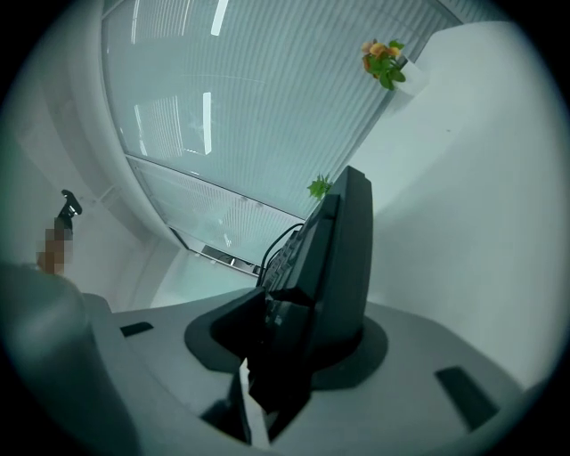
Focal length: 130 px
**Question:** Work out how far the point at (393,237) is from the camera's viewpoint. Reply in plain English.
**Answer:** Relative to the camera, the point at (393,237) sits at a depth of 18.7 centimeters.

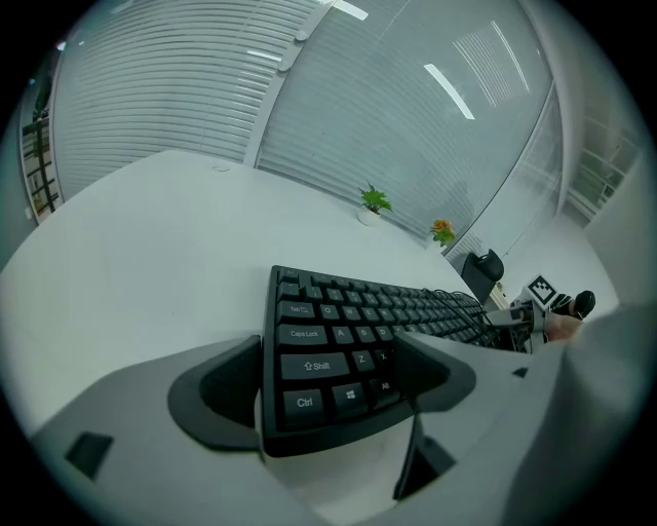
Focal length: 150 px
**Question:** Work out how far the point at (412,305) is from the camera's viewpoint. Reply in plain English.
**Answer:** Relative to the camera, the point at (412,305) sits at a depth of 14.3 centimeters.

